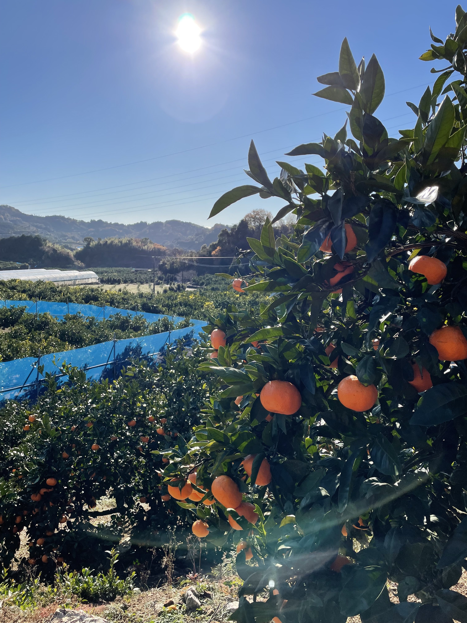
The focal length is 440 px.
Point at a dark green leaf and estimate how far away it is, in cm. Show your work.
Location: (372, 86)
Opposite edges: (370, 114), (374, 55)
Size in the image = √((374 - 370)² + (114 - 55)²) = 59 px
Physical size ≈ 9.5 cm
Distance from the camera = focal length · physical size / size in the image = 440 · 9.5 / 59 = 70.8 cm
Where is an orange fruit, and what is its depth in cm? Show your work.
Location: (356, 394)
Opposite edges: (337, 385), (374, 402)
Size in the image = √((374 - 337)² + (402 - 385)²) = 41 px
Physical size ≈ 6.7 cm
Distance from the camera = focal length · physical size / size in the image = 440 · 6.7 / 41 = 71.9 cm
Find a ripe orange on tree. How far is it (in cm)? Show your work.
Location: (281, 397)
Opposite edges: (261, 391), (301, 403)
Size in the image = √((301 - 261)² + (403 - 391)²) = 42 px
Physical size ≈ 7.2 cm
Distance from the camera = focal length · physical size / size in the image = 440 · 7.2 / 42 = 75.4 cm
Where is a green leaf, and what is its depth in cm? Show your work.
Location: (439, 129)
Opposite edges: (426, 163), (450, 100)
Size in the image = √((450 - 426)² + (163 - 100)²) = 67 px
Physical size ≈ 9.9 cm
Distance from the camera = focal length · physical size / size in the image = 440 · 9.9 / 67 = 65.0 cm
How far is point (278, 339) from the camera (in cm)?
84.9
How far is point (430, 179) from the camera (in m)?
0.663
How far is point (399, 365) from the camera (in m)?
0.764
